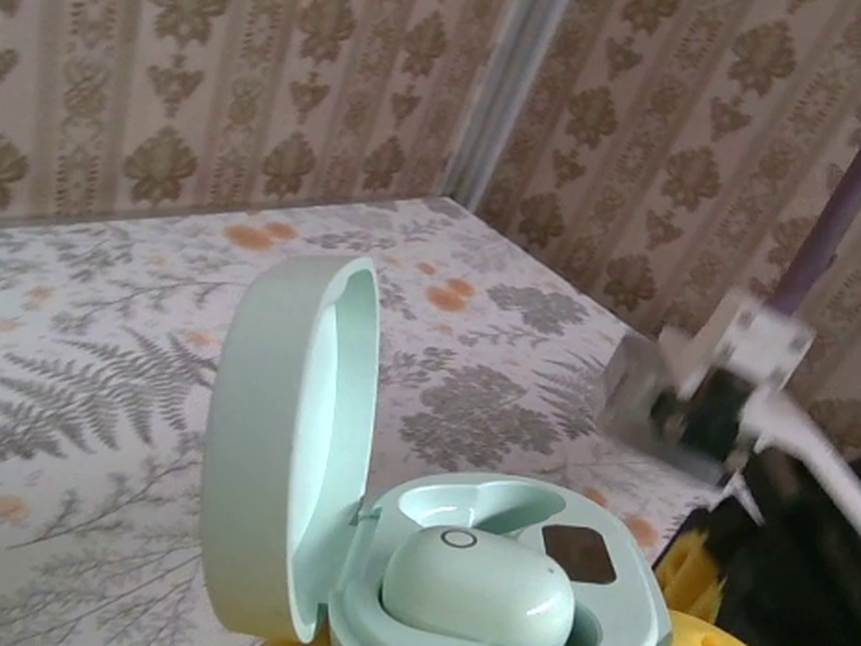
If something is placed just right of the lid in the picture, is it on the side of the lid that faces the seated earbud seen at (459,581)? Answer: yes
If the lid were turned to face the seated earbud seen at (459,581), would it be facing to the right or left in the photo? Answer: right
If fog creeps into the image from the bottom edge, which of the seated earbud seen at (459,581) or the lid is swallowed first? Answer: the seated earbud
